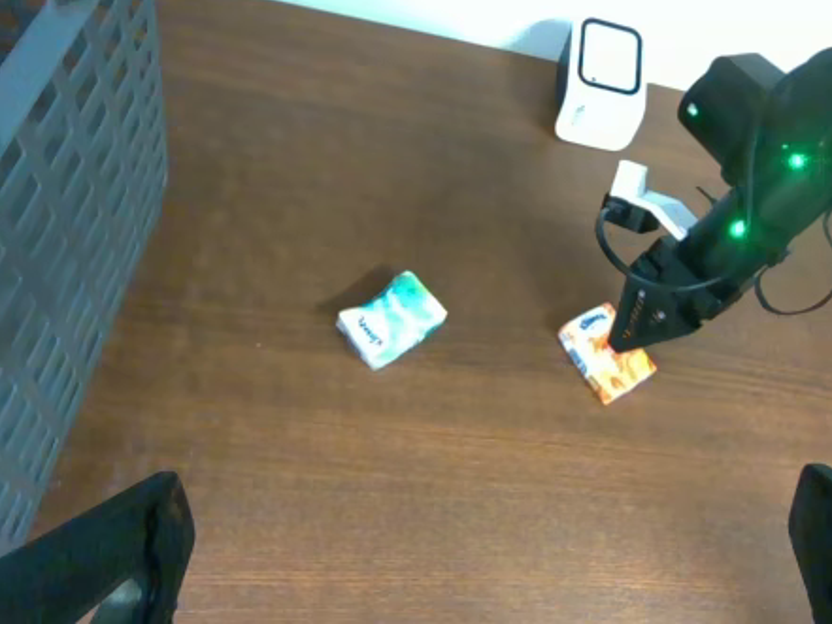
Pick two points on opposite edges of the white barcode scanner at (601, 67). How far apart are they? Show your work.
True size: about 13.6 cm
Edge pixels: (599, 147), (603, 21)
Apparent size = sqrt((603 - 599)^2 + (147 - 21)^2) = 126 px
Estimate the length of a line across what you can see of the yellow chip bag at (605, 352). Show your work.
True size: about 7.6 cm
Edge pixels: (579, 316), (631, 388)
Apparent size = sqrt((631 - 579)^2 + (388 - 316)^2) = 89 px
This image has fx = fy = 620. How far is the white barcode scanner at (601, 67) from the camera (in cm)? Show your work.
Depth = focal length * true size / apparent size = 620 * 13.6 / 126 = 66.9 cm
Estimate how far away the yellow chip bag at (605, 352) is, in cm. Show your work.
Depth = focal length * true size / apparent size = 620 * 7.6 / 89 = 52.9 cm
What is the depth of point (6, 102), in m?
0.236
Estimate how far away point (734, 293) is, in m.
0.445
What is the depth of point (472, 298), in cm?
55.5
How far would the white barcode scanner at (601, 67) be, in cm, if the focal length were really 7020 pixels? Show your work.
Depth = focal length * true size / apparent size = 7020 * 13.6 / 126 = 757.7 cm
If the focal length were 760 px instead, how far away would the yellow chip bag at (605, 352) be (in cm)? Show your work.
Depth = focal length * true size / apparent size = 760 * 7.6 / 89 = 64.9 cm
